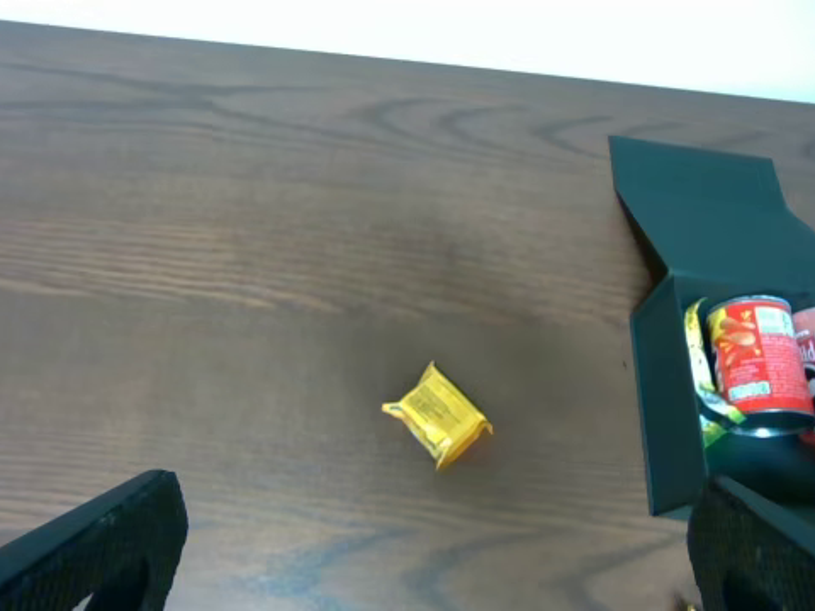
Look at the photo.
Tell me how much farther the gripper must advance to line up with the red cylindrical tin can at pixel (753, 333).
Close to 32.4 centimetres.
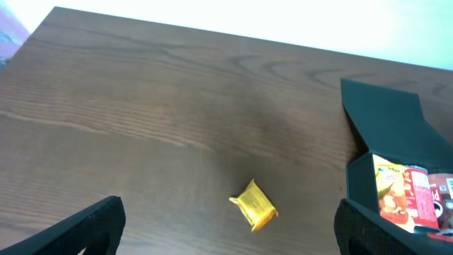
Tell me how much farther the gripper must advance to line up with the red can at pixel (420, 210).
Close to 20.3 centimetres.
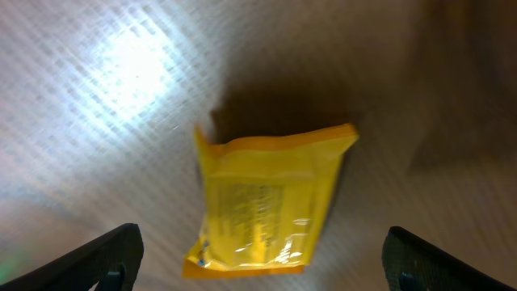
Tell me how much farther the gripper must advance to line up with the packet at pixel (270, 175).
Close to 0.5 centimetres.
